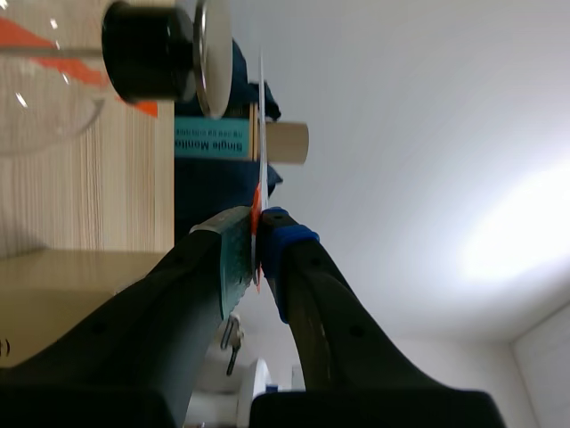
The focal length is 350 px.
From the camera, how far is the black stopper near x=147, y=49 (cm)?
about 12.5 cm
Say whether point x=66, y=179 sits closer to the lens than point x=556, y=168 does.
yes
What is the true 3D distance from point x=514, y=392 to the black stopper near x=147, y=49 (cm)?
about 267.3 cm
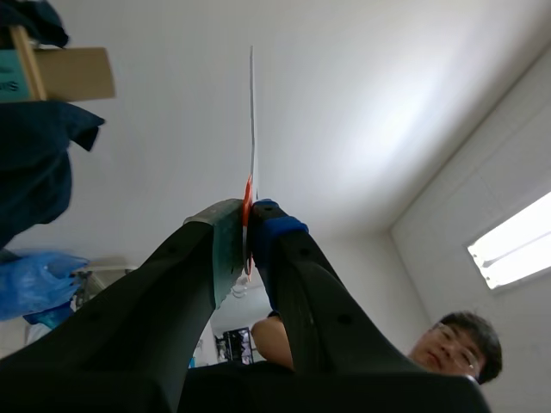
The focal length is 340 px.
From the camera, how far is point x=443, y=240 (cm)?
about 194.1 cm
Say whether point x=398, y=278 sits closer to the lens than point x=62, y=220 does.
no
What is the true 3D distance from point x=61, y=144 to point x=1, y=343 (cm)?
about 163.8 cm
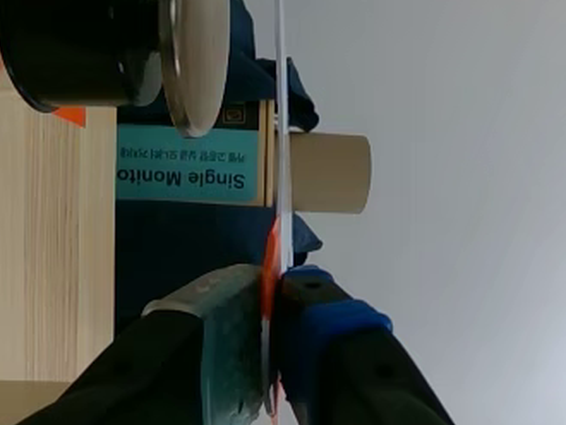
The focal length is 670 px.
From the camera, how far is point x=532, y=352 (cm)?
about 142.8 cm
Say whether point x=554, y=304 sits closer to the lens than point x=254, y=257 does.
no
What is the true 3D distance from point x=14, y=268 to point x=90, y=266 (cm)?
about 10.2 cm
